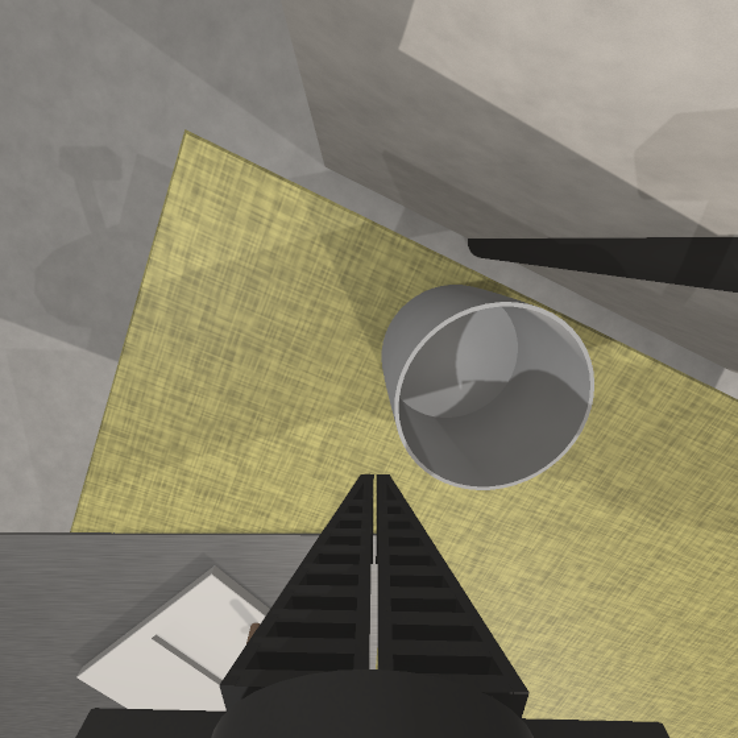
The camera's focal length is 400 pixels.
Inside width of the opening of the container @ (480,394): 92 millimetres
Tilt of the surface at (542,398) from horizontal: 89°
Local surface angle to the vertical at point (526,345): 2°
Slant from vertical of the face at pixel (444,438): 1°
